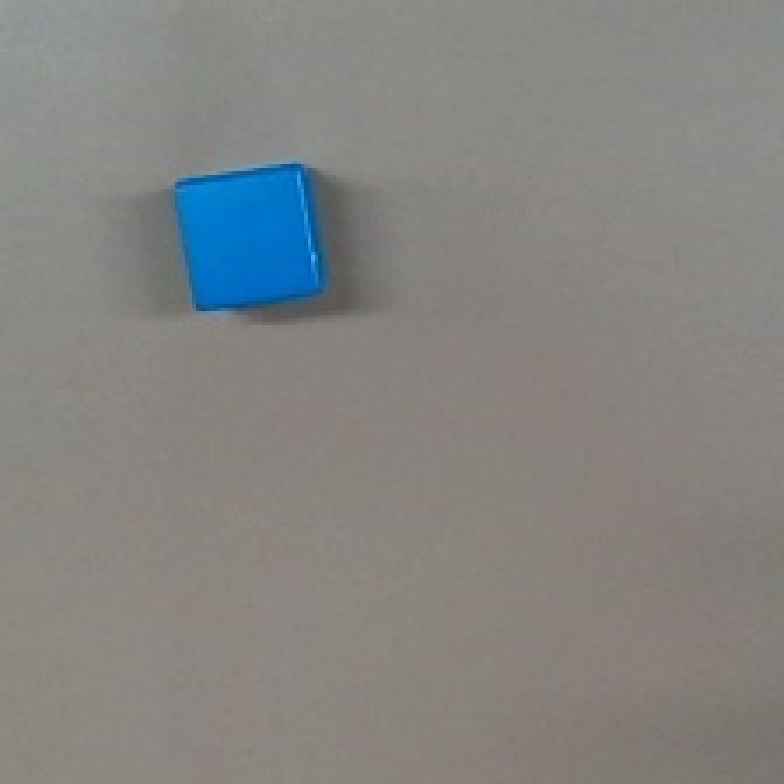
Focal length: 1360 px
the blue block at (246, 222)_width: 5.1 centimetres
